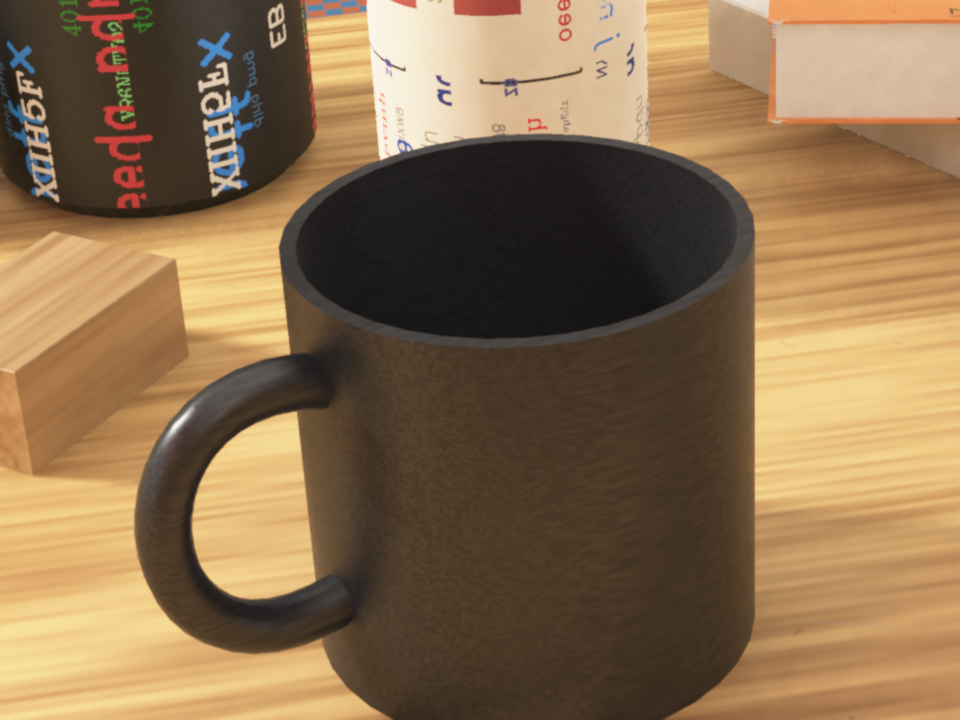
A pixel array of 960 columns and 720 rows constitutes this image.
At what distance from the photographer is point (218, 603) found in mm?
412

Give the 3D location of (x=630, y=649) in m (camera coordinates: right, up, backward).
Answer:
(0.027, -0.051, -0.417)

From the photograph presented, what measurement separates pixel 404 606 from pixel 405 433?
0.122 ft

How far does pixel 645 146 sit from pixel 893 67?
0.518 ft

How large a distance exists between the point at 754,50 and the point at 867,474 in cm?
20.6

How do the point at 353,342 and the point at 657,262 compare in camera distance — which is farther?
the point at 657,262

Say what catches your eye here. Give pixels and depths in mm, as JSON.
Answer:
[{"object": "mug", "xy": [499, 455], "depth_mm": 394}]

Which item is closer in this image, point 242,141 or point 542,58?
point 542,58

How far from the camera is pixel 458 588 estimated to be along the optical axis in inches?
16.10

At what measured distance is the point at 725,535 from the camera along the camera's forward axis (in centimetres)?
42.3

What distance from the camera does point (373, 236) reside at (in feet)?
1.482

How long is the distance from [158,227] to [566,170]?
0.193 meters

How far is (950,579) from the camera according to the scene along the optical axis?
0.461m

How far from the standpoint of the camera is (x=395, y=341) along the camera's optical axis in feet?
1.275

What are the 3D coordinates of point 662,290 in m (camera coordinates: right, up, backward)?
(0.035, 0.014, -0.458)

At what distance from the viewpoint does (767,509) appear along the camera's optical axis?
1.597 ft

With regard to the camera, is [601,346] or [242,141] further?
[242,141]

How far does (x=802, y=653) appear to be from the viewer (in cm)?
44.3
